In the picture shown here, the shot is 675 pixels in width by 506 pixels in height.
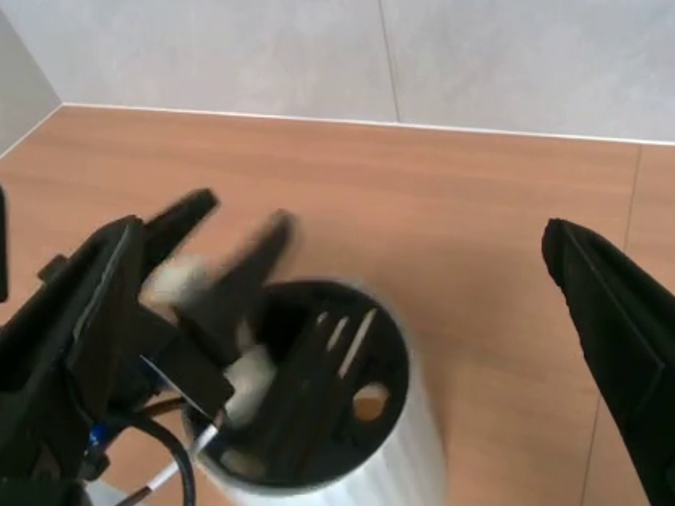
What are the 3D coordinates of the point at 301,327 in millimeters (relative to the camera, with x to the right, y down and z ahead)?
(-25, 52, 365)

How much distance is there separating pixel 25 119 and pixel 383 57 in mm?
760

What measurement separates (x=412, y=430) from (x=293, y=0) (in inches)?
23.78

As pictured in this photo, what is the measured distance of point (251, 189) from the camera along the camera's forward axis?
0.829 m

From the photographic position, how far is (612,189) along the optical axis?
638mm

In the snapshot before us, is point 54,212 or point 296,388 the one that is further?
point 54,212

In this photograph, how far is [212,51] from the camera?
0.850 metres

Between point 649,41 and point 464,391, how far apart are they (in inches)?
16.37

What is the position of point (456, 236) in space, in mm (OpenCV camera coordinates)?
(146, -20, 666)

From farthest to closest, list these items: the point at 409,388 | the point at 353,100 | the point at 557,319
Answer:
the point at 353,100 → the point at 557,319 → the point at 409,388

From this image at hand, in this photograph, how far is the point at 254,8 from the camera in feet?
2.458

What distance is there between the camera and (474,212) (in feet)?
2.259

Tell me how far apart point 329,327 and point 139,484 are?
306 mm

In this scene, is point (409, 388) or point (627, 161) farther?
point (627, 161)

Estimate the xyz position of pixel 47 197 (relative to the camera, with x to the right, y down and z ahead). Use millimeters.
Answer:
(-551, -105, 970)

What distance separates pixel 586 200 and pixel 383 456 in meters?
0.466

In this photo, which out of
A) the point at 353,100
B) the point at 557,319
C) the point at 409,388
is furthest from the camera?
the point at 353,100

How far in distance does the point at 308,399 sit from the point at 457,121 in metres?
0.548

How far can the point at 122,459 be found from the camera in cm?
53.2

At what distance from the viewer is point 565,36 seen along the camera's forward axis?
1.975 feet

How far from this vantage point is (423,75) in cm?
72.0

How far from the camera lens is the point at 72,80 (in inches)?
42.79

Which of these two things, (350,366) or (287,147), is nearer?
(350,366)
